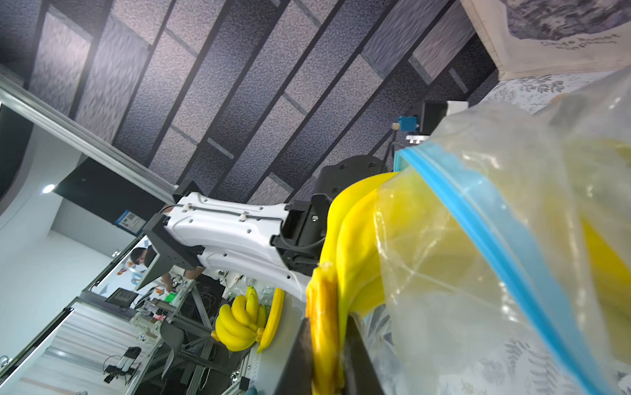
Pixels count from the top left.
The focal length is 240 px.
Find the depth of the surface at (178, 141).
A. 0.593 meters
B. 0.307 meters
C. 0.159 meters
A
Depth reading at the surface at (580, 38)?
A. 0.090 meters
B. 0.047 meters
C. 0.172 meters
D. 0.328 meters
D
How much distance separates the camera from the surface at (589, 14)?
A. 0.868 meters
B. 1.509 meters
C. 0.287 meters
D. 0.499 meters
C
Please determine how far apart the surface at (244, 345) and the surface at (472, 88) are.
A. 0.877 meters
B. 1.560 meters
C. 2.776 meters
A
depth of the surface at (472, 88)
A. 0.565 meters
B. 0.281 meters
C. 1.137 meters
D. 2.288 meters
A
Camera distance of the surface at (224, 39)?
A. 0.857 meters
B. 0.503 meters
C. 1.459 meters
B
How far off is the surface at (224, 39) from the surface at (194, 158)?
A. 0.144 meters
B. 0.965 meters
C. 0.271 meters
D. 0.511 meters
C
